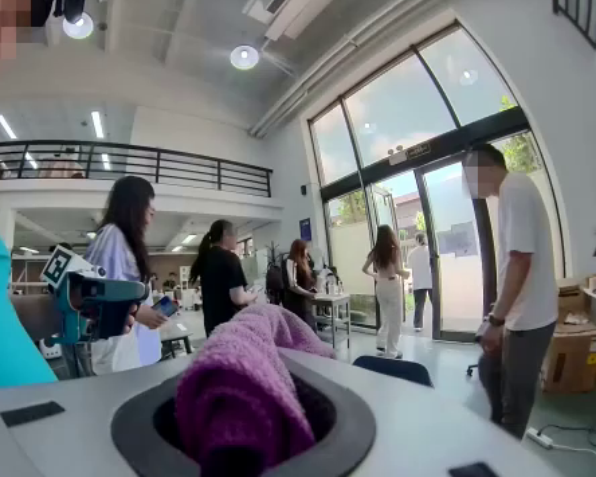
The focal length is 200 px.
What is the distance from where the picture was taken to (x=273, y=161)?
4851 millimetres

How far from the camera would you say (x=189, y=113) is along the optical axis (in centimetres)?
362.7

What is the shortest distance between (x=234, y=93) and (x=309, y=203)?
3465mm

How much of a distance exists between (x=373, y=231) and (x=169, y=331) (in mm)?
3150

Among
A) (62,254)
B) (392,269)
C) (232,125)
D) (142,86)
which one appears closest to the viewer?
(62,254)

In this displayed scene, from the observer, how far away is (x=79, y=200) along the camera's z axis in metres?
1.903

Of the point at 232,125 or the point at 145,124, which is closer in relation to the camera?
the point at 145,124

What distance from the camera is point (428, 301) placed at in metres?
2.828

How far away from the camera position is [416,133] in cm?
282.9

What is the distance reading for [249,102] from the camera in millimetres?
4645

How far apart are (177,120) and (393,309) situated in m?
5.098

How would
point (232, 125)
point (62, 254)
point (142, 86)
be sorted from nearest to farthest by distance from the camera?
1. point (62, 254)
2. point (142, 86)
3. point (232, 125)

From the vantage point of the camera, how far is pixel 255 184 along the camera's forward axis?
457.3cm

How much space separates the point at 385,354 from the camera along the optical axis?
225.0 cm

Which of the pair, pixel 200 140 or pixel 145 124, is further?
pixel 200 140

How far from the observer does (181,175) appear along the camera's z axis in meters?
3.374

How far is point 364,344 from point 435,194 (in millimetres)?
2326

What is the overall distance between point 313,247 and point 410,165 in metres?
2.085

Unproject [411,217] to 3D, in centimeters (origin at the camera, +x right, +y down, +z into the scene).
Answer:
(176.8, -33.4, 307.8)

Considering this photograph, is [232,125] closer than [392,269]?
No

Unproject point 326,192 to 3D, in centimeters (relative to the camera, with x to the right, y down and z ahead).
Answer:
(58.0, -89.5, 402.3)

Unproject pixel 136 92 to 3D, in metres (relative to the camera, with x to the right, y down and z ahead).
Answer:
(-3.111, -3.130, 2.781)

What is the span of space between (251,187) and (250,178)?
0.252 metres
